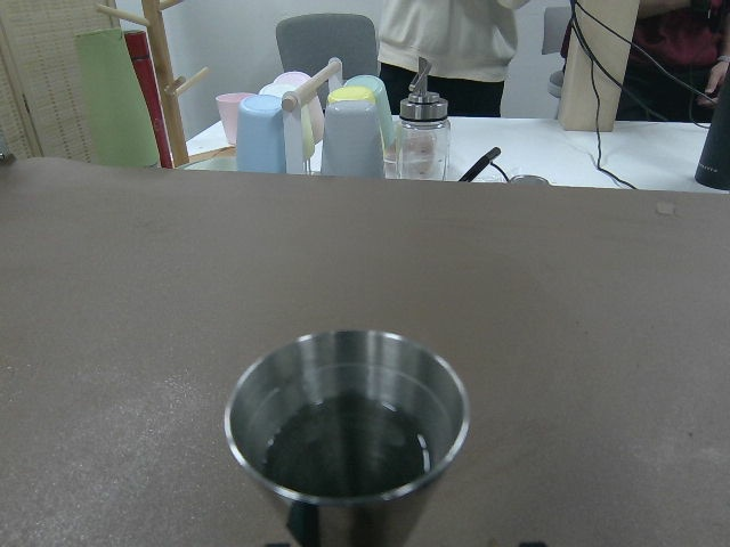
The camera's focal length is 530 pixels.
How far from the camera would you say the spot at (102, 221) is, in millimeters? About 458 mm
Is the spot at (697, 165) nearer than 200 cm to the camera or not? Yes
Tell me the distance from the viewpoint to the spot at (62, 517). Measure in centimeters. About 21 cm
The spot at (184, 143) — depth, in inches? About 32 in
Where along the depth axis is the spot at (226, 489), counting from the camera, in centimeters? About 22 cm
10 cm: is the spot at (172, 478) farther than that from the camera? Yes
